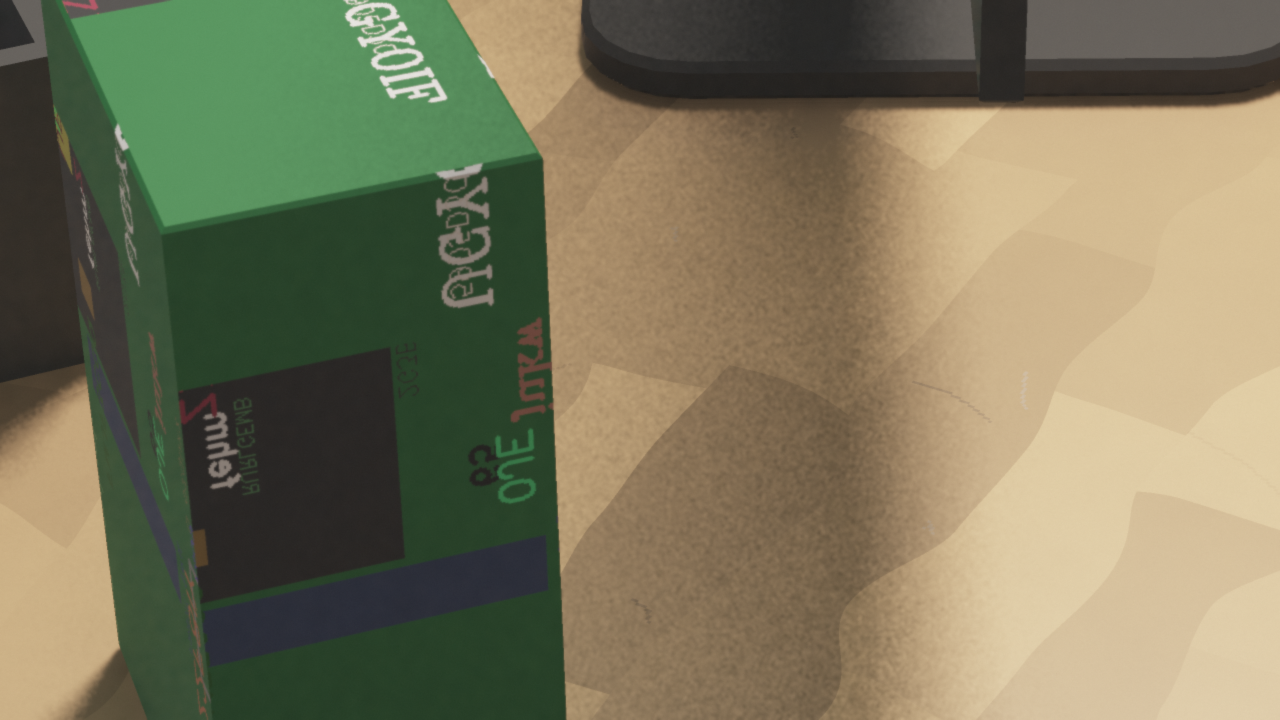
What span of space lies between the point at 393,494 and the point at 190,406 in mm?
41

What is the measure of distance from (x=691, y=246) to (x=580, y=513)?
9.8 cm

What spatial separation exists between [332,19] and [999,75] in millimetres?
125

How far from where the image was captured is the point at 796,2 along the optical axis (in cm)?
97.2

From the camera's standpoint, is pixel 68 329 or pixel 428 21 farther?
pixel 68 329

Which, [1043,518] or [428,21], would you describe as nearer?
[428,21]

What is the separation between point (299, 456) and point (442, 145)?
0.185 ft

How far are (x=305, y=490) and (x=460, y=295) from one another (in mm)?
42

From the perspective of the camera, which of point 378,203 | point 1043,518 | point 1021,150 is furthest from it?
point 1021,150

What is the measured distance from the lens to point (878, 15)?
0.967 m

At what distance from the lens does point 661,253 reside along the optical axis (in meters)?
0.905

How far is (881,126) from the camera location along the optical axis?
946 mm

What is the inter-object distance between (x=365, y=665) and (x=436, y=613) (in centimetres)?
1.5

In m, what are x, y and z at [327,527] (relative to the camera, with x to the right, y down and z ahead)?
(-0.051, 0.027, 0.681)

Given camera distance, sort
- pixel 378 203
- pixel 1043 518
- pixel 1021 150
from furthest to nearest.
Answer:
pixel 1021 150 → pixel 1043 518 → pixel 378 203

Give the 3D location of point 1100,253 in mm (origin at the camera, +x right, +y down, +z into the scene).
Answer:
(100, -23, 902)

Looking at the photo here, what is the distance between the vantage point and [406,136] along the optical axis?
2.164 ft

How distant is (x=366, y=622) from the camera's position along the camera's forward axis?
0.695 meters

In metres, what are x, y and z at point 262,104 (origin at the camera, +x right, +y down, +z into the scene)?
(-0.060, -0.041, 0.669)

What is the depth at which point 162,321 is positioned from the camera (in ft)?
2.155

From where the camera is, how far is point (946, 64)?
0.950m

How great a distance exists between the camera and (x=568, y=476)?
84.0 centimetres
